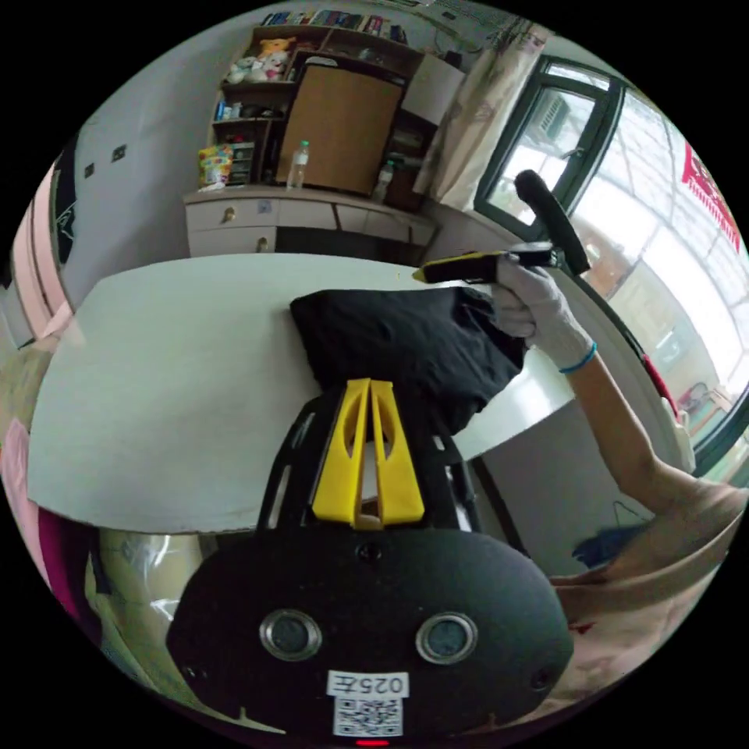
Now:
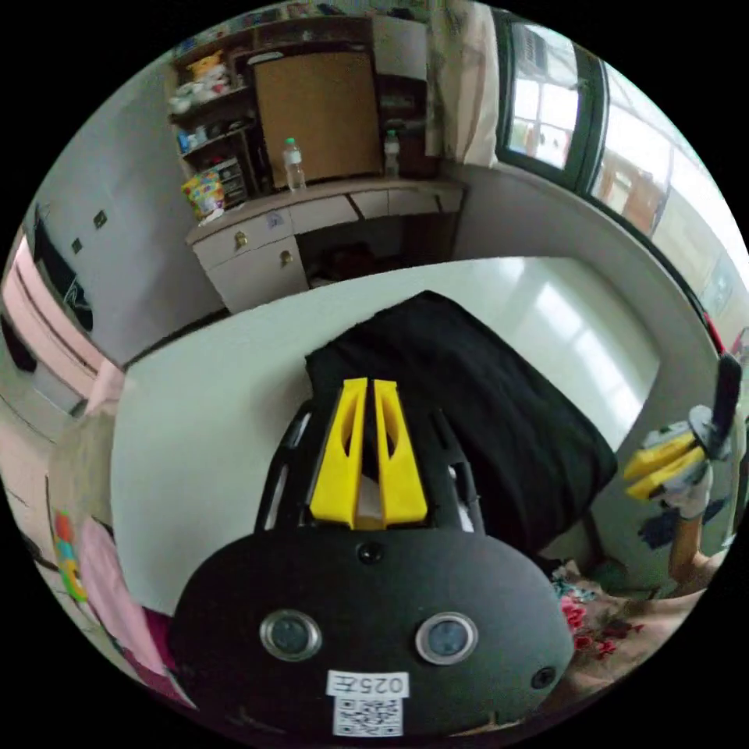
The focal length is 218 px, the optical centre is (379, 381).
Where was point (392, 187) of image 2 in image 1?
[373, 209]
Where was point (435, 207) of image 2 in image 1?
[406, 237]
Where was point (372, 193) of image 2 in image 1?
[355, 209]
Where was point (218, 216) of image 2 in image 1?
[218, 188]
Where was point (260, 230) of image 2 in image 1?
[248, 212]
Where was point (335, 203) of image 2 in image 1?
[321, 208]
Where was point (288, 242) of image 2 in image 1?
[269, 230]
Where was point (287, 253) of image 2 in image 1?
[264, 241]
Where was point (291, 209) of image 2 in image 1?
[282, 202]
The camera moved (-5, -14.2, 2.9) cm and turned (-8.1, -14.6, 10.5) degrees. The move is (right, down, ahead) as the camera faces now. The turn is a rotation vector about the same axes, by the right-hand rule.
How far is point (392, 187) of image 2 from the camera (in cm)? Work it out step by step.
Same point in image 1: (373, 209)
Lens distortion: too large to triangulate
Estimated depth ≈ 89.5 cm
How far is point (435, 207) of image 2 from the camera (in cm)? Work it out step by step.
Same point in image 1: (406, 237)
Lens distortion: too large to triangulate
Estimated depth ≈ 107.0 cm
